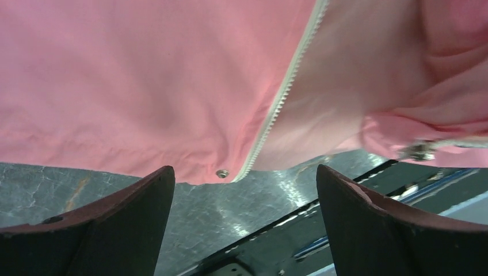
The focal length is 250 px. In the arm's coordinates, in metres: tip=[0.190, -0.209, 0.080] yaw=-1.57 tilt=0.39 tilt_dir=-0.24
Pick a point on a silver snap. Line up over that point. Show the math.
Silver snap: pixel (222, 172)
Where the gripper would land: (238, 126)
Error right in the image ≈ -0.015 m
Error up in the image ≈ -0.042 m
Image right, in the arm's axes = (cos(yaw), sin(yaw)) = (cos(-1.57), sin(-1.57)) = (0.001, -1.000)
Image up, in the arm's axes = (-sin(yaw), cos(yaw)) = (1.000, 0.001)
Move = error right * image right + error up * image up = -0.015 * (0.001, -1.000) + (-0.042) * (1.000, 0.001) = (-0.042, 0.015) m
New position = tip + move = (0.190, -0.209) + (-0.042, 0.015) = (0.148, -0.194) m
Distance to move = sqrt((-0.042)^2 + 0.015^2) = 0.045 m
Lined up before moving (within 0.02 m)? 0.045 >= 0.02, so no
